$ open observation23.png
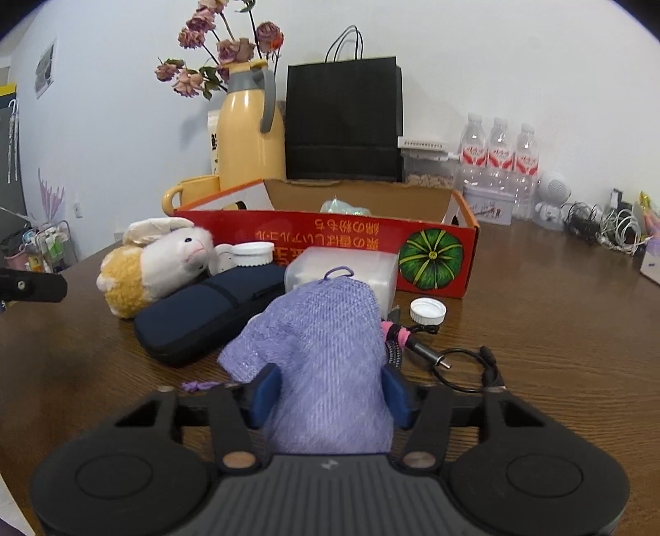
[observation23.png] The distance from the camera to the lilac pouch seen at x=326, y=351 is 12.4 cm.
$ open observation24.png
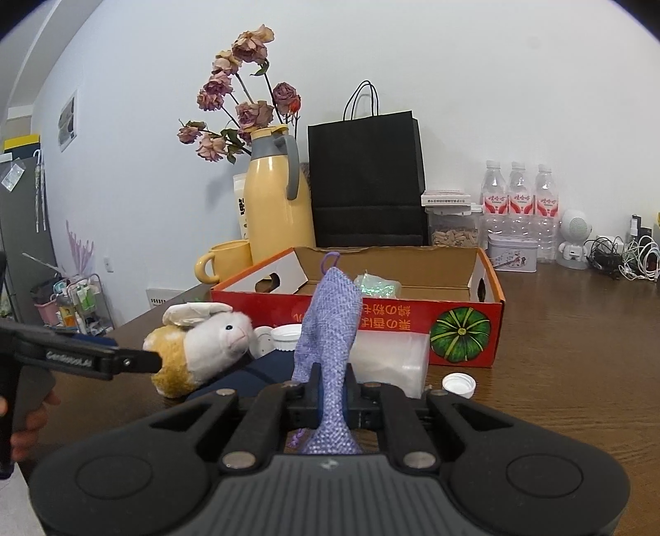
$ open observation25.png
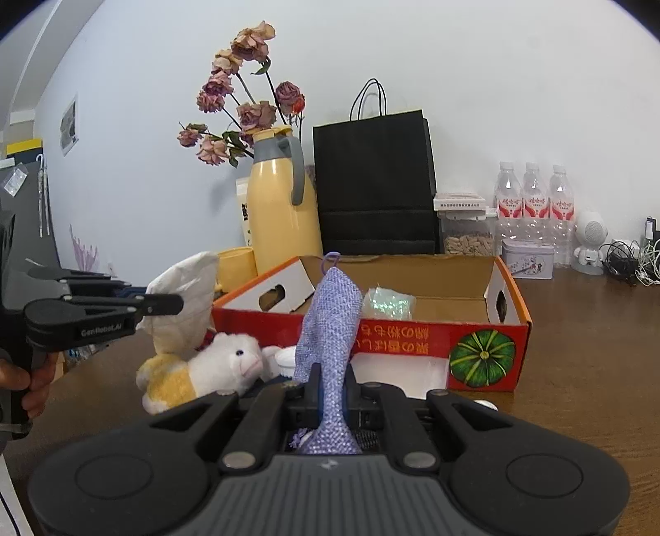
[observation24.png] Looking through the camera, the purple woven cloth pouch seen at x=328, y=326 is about 13.3 cm away.
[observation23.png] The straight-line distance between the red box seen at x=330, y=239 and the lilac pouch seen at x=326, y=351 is 17.1 cm.
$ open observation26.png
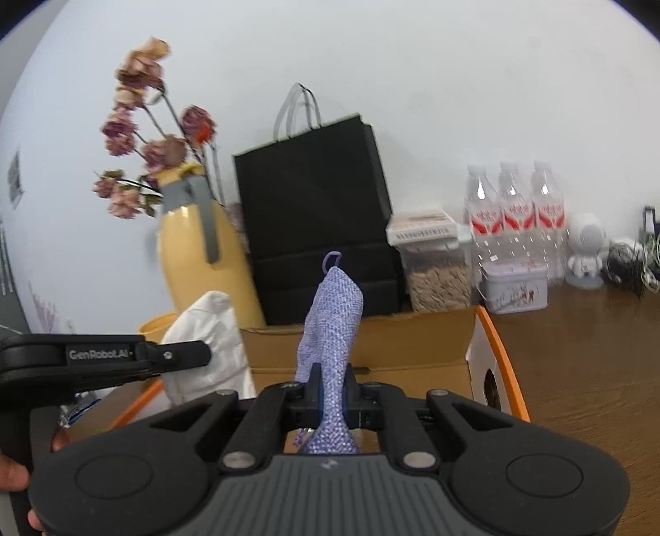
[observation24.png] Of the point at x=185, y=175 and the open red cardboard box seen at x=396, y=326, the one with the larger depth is the point at x=185, y=175.
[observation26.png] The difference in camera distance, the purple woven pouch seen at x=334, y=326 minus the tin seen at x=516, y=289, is -26.0 cm.
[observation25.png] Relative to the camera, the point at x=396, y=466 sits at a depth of 5.4 cm.
